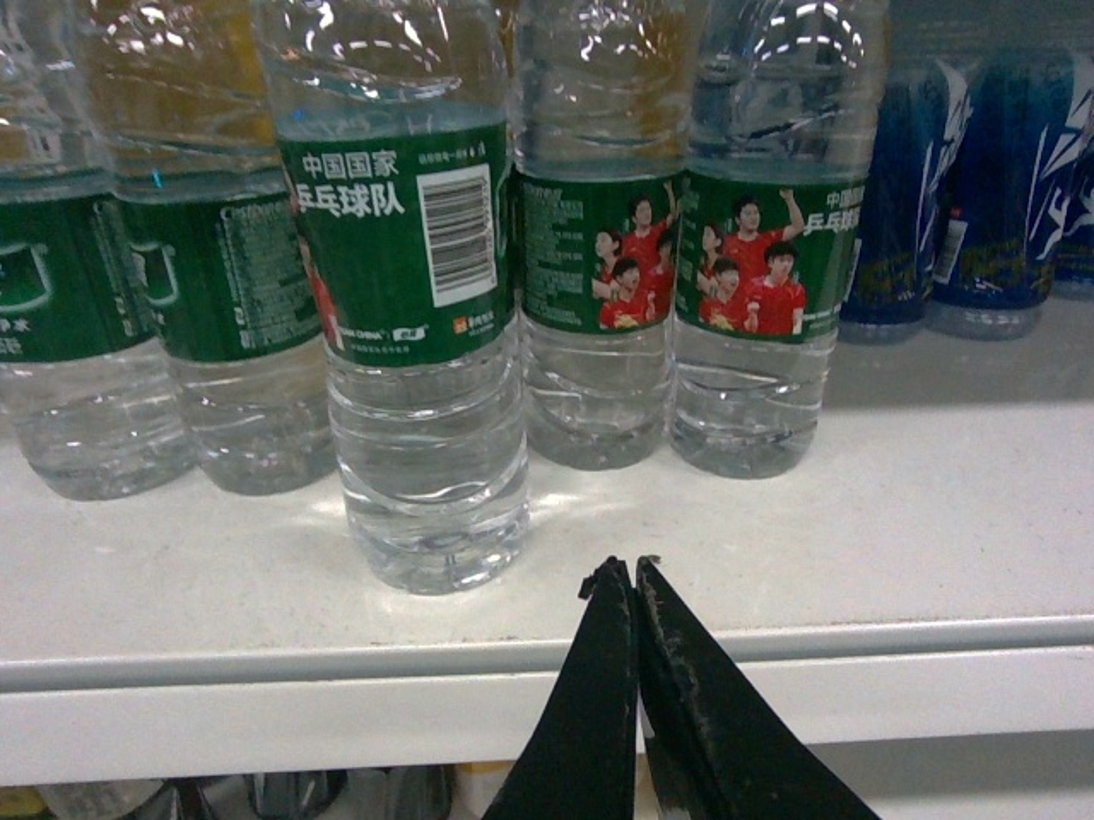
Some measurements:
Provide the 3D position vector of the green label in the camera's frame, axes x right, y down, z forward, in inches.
(-1.4, -1.9, 6.1)
